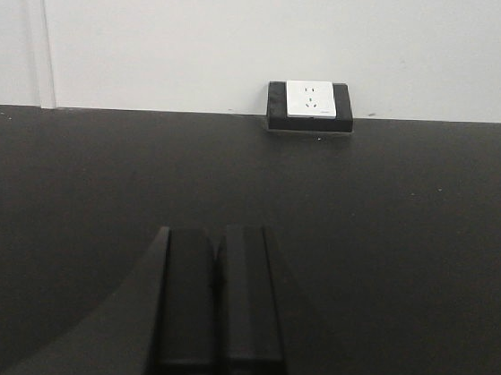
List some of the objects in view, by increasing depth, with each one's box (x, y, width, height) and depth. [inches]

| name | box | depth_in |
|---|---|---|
| black outlet box | [266, 81, 87, 51] | 30.3 |
| white power outlet | [286, 81, 50, 37] | 31.0 |

